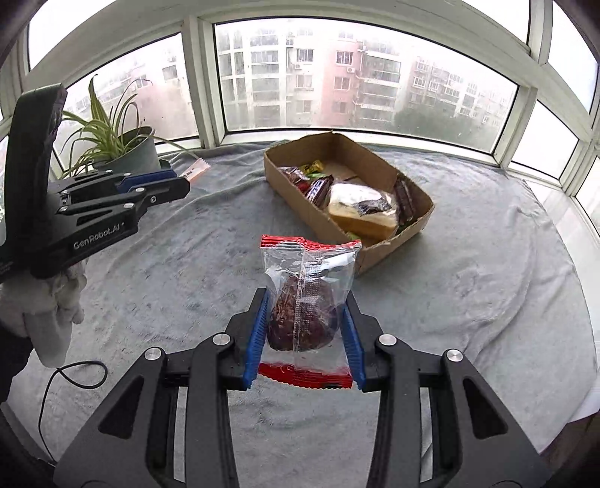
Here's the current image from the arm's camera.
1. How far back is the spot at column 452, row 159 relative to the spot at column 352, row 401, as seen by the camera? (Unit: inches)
12.5
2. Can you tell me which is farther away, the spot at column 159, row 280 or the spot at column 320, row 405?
spot at column 159, row 280
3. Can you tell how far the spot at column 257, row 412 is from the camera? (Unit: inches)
7.3
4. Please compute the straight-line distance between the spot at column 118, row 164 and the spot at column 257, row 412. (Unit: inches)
16.9
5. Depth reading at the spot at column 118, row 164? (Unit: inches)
11.7
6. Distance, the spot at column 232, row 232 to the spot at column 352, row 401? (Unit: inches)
10.9
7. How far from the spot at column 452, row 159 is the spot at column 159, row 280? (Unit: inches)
28.1
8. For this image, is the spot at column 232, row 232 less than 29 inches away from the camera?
yes
